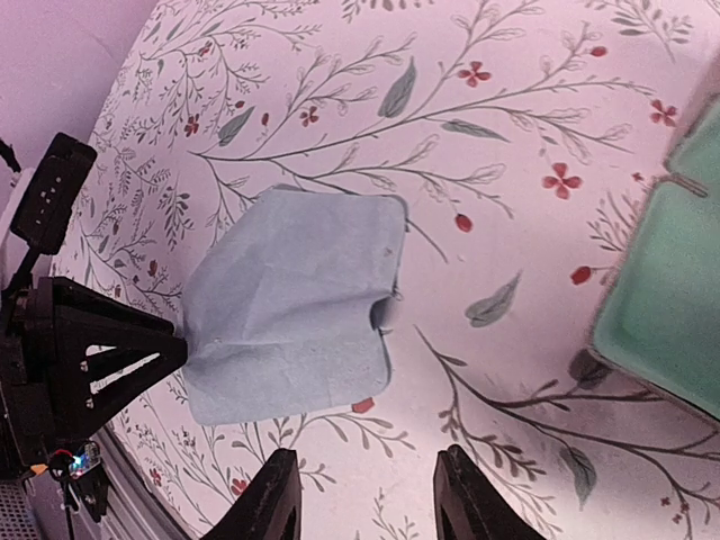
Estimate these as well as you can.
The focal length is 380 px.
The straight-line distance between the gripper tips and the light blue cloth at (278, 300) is 10cm.
